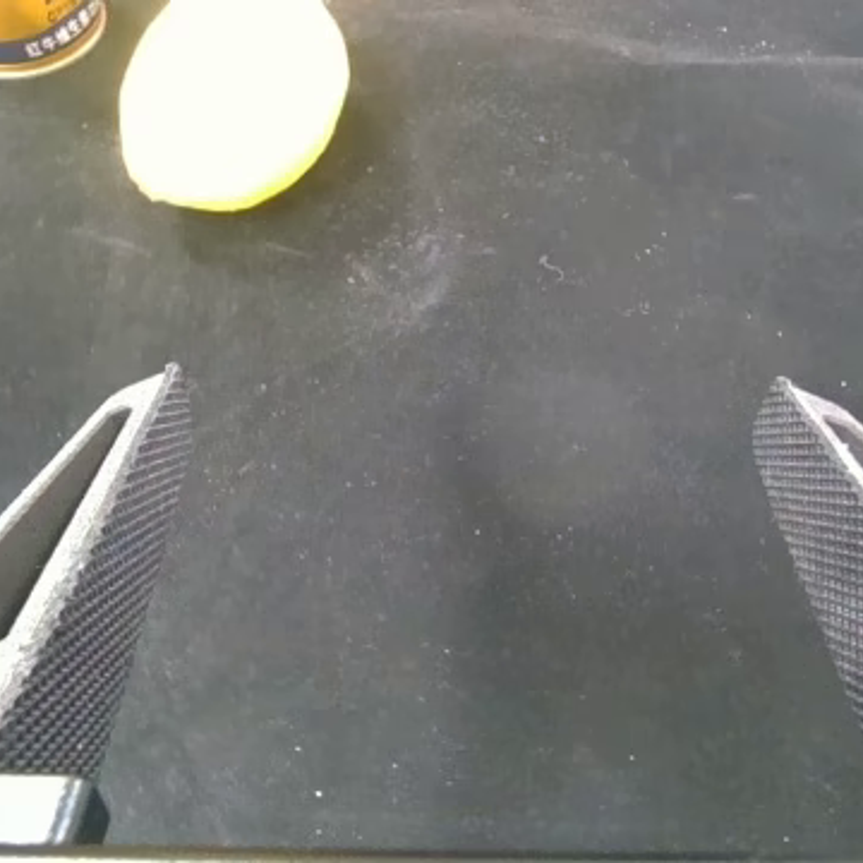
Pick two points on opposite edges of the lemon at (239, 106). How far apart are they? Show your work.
Actual span ≈ 7.1 cm
Opposite edges: (118, 106), (344, 106)
Span in pixels = 344 - 118 = 226 px
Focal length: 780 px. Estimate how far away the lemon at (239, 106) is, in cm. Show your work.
Depth = focal length * actual span / span in pixels = 780 * 7.1 / 226 = 24.5 cm
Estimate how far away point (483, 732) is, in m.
0.20
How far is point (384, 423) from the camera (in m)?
0.24
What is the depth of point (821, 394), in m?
0.24
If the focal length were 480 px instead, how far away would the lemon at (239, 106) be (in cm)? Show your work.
Depth = focal length * actual span / span in pixels = 480 * 7.1 / 226 = 15.1 cm
